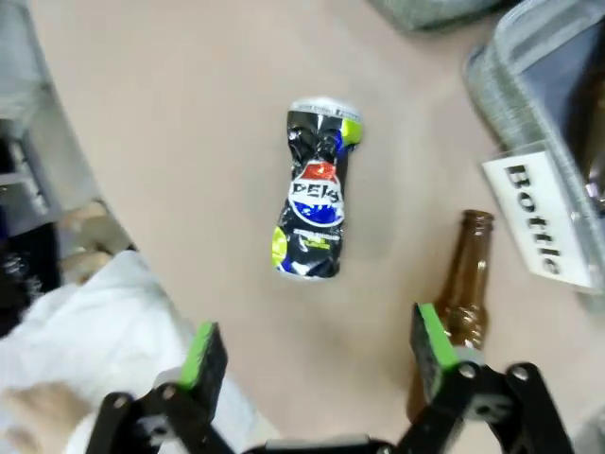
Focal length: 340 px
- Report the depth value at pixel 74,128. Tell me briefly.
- Estimated at 0.333 meters.
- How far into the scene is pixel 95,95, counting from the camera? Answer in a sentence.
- It's 0.318 meters away.
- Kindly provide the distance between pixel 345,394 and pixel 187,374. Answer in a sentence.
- I get 0.255 meters.
